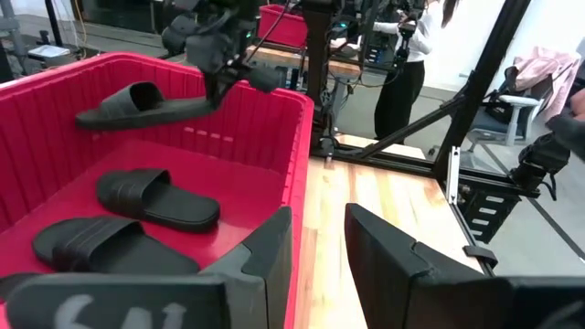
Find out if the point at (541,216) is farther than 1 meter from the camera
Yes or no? yes
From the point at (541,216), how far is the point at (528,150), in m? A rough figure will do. 2.22
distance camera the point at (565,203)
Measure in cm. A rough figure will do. 266
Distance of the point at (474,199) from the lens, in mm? 857
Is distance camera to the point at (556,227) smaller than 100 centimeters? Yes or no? no
